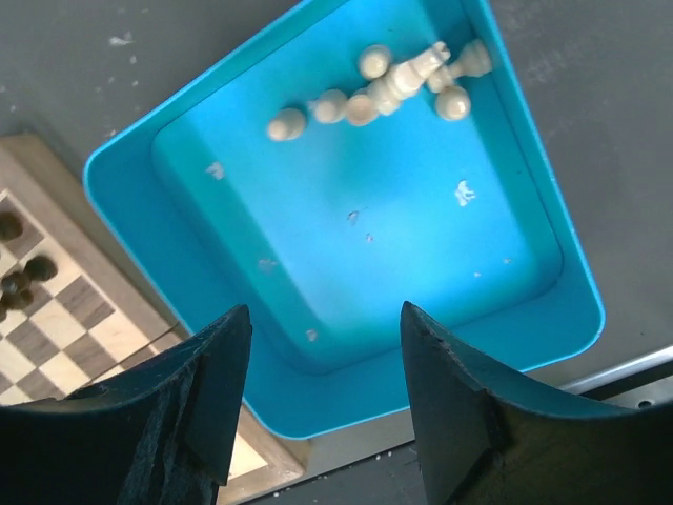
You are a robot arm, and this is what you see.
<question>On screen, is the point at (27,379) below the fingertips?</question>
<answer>yes</answer>
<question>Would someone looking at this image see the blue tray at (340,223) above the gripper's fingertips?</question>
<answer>yes</answer>
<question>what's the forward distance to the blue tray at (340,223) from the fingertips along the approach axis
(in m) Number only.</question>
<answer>0.085</answer>
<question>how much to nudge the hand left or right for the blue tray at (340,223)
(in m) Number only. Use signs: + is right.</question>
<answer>0.006</answer>
